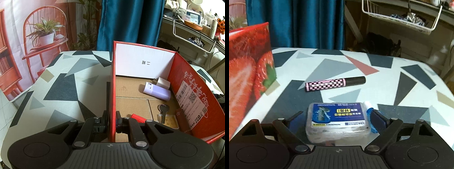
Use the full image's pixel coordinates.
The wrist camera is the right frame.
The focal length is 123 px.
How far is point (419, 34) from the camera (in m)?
0.764
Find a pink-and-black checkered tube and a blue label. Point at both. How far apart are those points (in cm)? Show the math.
Pink-and-black checkered tube: at (335, 83), depth ≈ 24.0 cm
Blue label: at (338, 120), depth ≈ 14.7 cm
Offset across the image ≈ 4.6 cm
Depth offset = 24.0 − 14.7 = 9.3 cm
Total distance = √(offset across the image² + depth offset²) = √(4.6² + 9.3²) = 10.4 cm
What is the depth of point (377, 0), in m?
0.442
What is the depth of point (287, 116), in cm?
17.8
